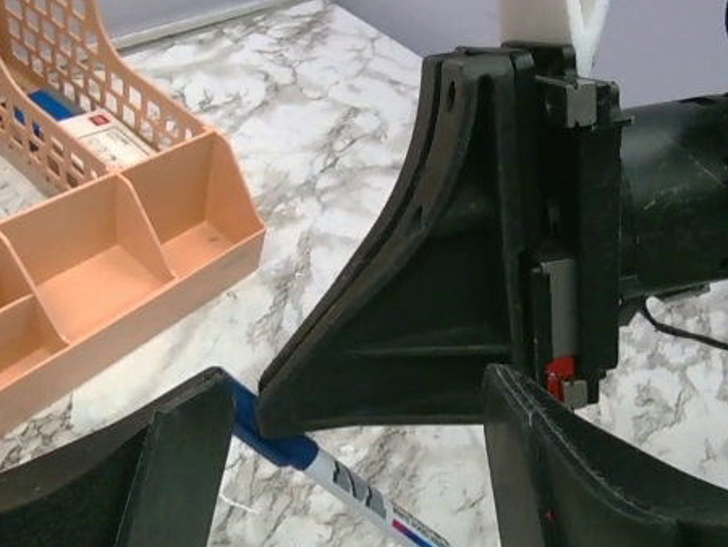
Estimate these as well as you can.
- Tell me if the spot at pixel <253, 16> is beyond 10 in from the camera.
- Yes.
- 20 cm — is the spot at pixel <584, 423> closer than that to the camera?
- Yes.
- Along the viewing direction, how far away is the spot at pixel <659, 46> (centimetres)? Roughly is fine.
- 67 cm from the camera.
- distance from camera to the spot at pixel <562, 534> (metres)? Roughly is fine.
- It's roughly 0.08 m from the lens.
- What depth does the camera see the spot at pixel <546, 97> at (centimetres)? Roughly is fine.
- The spot at pixel <546, 97> sits about 15 cm away.
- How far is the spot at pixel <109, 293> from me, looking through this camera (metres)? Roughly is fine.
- Estimated at 0.41 m.
